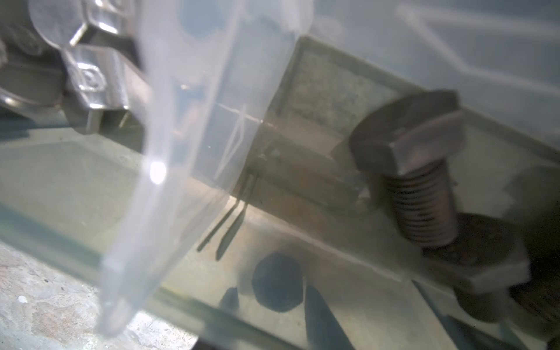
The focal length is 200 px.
Input: How far into the scene is the spot at (286, 134), counting from the camera (millimetres)? Roughly is fine. Format: JSON
Output: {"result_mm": 72}
Input: What's the camera depth reading for the spot at (365, 233) (millimetres)? Roughly is fine. Format: JSON
Output: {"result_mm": 79}
Input: Kindly provide the distance between the spot at (286, 134) and the spot at (365, 206). Report lengths in millimetres. Roughly is fine. Format: JSON
Output: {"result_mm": 40}
Input: Give me the depth of the spot at (365, 206). Report lengths in millimetres. Roughly is fine. Format: JSON
Output: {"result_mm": 75}
